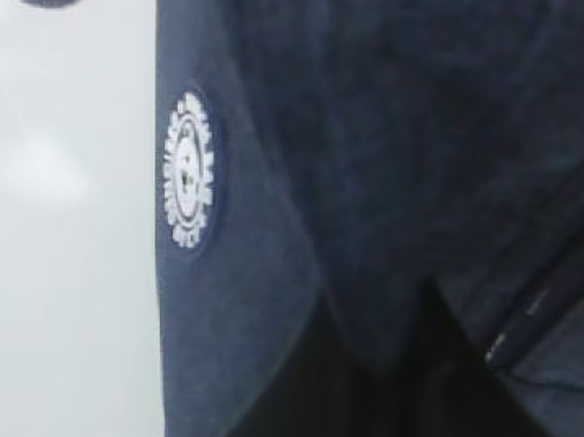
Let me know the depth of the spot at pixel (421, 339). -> Depth: 0.099 meters.
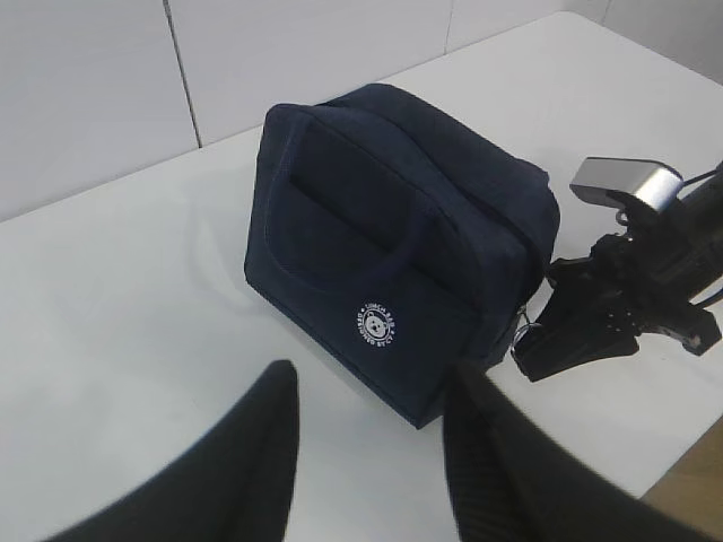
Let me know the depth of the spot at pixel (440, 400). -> Depth: 0.415 meters.
